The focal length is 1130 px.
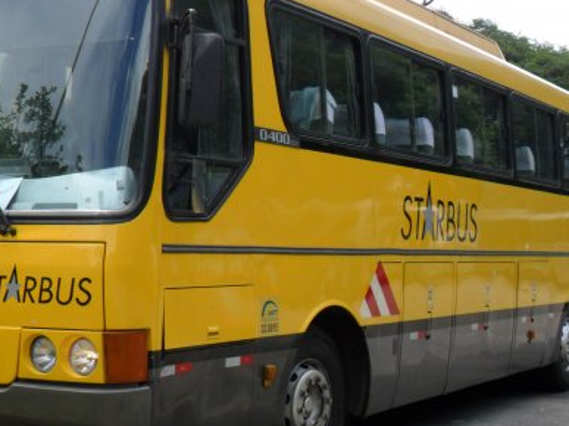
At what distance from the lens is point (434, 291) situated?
947 cm

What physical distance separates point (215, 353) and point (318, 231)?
1.49 metres

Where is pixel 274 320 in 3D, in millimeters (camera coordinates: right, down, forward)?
(-64, 668, 6976)

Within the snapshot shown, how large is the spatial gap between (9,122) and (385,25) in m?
3.77

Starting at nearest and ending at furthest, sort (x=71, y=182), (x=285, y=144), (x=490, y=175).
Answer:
(x=71, y=182), (x=285, y=144), (x=490, y=175)

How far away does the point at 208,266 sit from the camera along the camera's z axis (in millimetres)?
6372

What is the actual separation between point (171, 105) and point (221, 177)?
63 centimetres

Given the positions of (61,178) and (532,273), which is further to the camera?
(532,273)

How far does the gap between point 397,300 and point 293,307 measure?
1744 mm

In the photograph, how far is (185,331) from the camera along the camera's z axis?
6165mm

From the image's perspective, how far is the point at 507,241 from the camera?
36.9ft

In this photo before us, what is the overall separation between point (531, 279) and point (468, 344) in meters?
1.96

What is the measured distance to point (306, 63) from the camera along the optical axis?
301 inches

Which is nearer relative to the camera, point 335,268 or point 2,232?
point 2,232

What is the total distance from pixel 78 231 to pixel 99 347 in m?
0.61

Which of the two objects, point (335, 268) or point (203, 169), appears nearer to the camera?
point (203, 169)

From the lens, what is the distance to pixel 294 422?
7384 millimetres

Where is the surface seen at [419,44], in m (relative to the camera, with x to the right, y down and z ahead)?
(1.13, -1.41, 9.59)

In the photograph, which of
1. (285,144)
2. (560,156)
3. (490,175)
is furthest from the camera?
(560,156)

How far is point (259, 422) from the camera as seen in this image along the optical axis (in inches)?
268

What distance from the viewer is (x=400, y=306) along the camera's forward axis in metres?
8.80

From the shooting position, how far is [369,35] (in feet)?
28.3

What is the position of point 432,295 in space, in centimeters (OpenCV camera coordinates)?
(123, 69, 944)
